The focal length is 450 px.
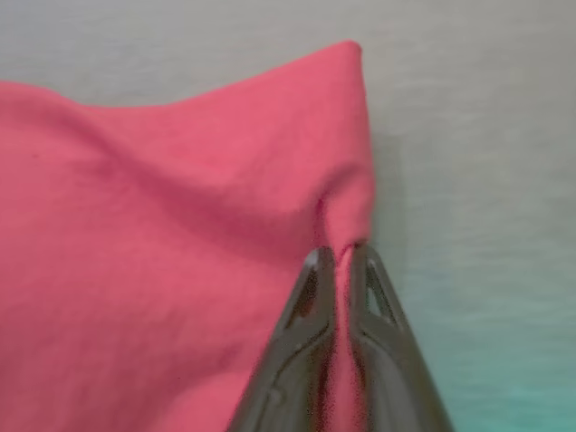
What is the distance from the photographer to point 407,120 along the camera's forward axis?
137 mm

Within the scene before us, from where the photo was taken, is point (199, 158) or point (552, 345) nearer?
point (552, 345)

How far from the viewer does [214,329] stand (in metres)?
0.104

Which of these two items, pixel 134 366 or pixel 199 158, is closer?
pixel 134 366

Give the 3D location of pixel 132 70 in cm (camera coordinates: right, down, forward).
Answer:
(-6.3, -5.9, 19.1)

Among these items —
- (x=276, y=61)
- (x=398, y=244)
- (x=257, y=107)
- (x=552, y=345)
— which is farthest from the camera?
(x=276, y=61)

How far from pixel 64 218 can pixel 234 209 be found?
0.165ft

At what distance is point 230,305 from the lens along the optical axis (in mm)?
107

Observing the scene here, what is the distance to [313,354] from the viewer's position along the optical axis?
0.075 meters

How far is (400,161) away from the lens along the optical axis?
127 millimetres

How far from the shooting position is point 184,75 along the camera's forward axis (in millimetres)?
179

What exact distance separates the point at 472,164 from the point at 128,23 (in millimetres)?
180

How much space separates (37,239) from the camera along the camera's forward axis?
0.414 ft

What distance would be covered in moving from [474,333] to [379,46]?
11.3 centimetres

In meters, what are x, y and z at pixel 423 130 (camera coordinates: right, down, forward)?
(0.041, -0.026, 0.133)

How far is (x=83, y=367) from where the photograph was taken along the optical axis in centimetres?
10.3

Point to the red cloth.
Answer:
(29, 273)

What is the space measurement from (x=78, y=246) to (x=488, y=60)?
139 mm
